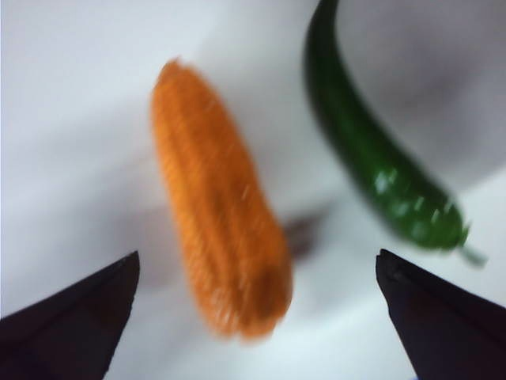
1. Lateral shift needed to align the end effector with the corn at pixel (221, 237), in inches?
Left by 0.6 inches
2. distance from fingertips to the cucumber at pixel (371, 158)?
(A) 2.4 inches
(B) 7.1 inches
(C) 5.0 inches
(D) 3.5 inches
D
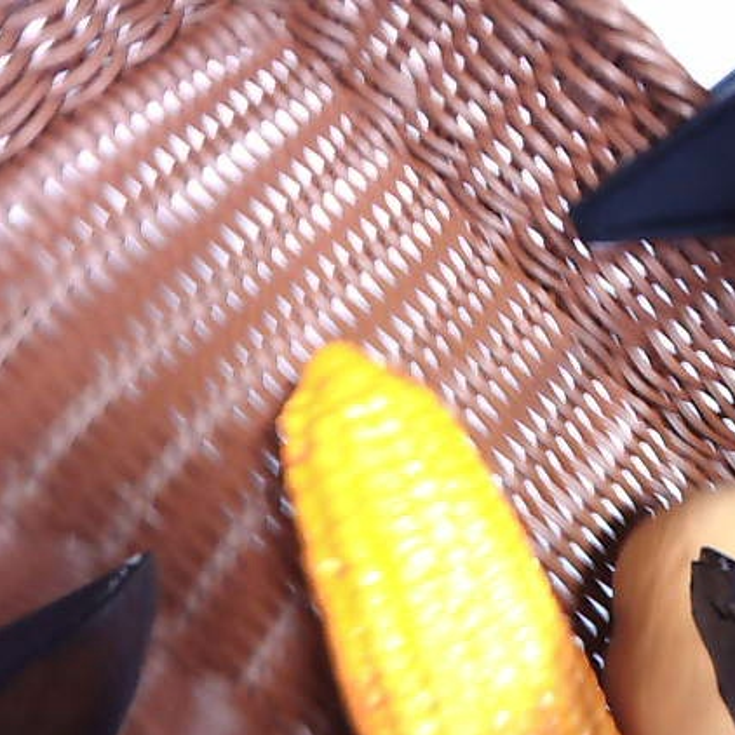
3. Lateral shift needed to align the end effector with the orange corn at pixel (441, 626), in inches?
Right by 0.1 inches
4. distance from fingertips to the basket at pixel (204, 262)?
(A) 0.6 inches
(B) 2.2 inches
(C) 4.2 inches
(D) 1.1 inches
C
